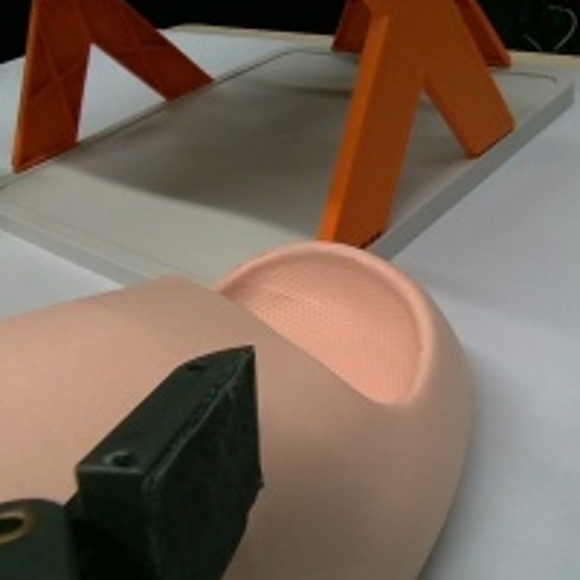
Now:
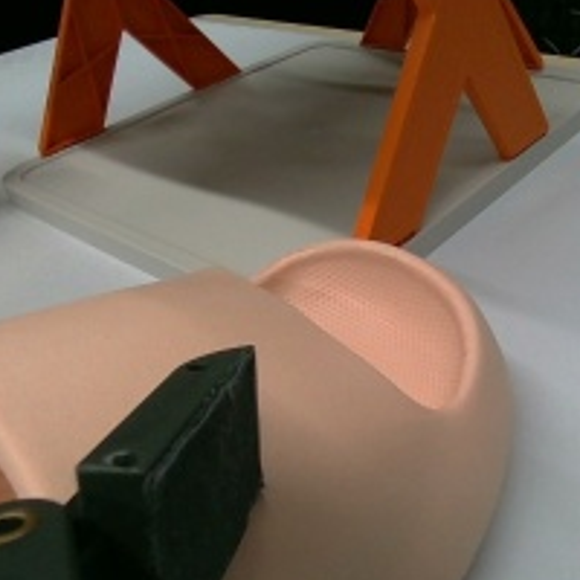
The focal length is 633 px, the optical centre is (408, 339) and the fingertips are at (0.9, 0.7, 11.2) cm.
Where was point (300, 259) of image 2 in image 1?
[263, 263]
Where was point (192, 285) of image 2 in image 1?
[146, 292]
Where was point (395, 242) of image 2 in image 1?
[360, 242]
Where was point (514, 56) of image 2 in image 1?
[473, 54]
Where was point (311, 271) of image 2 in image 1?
[275, 274]
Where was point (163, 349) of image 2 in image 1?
[111, 357]
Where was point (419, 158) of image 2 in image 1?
[378, 158]
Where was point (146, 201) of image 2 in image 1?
[117, 213]
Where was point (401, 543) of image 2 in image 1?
[354, 535]
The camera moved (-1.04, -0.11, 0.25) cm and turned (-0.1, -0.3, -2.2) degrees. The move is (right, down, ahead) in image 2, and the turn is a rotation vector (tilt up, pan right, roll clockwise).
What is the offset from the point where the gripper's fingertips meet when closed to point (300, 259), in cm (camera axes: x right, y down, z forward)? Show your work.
Same point in image 1: (263, 263)
Lens distortion: small
Corrected for the turn = (263, 263) rotated by (0.1, 0.3, 2.2) degrees = (269, 257)
Parallax in x = 269 − 300 = -31 px
Pixels from centre = 269 − 408 = -139 px
Depth = (focal length × move right − pixels from centre × move ahead) ÷ parallax = (633 × (-1.04) − (-139) × 0.25) ÷ (-31) = (-658.32 − (-34.75)) ÷ (-31) = -623.57 ÷ (-31) = 20.1 cm
Right of the camera = (x − centre x) × depth ÷ focal length = (300 − 408) × 20.1 ÷ 633 = -3.4 cm
Down from the camera = (y − centre y) × depth ÷ focal length = (259 − 339) × 20.1 ÷ 633 = -2.5 cm
From the fingertips = (right, down, depth) − fingertips = (-3.4, -2.5, 20.1) − (0.9, 0.7, 11.2) = (-4.3, -3.2, 8.9) cm
Between the fingers? no
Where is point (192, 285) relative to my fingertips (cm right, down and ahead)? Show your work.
Same point in image 1: (146, 292)
Lens distortion: small
Corrected for the turn = (146, 292) rotated by (0.1, 0.3, 2.2) degrees = (152, 281)
Parallax in x = 152 − 192 = -40 px
Pixels from centre = 152 − 408 = -256 px
Depth = (focal length × move right − pixels from centre × move ahead) ÷ parallax = (633 × (-1.04) − (-256) × 0.25) ÷ (-40) = (-658.32 − (-64)) ÷ (-40) = -594.32 ÷ (-40) = 14.9 cm
Right of the camera = (x − centre x) × depth ÷ focal length = (192 − 408) × 14.9 ÷ 633 = -5.1 cm
Down from the camera = (y − centre y) × depth ÷ focal length = (285 − 339) × 14.9 ÷ 633 = -1.3 cm
From the fingertips = (right, down, depth) − fingertips = (-5.1, -1.3, 14.9) − (0.9, 0.7, 11.2) = (-6.0, -2.0, 3.7) cm
Between the fingers? no
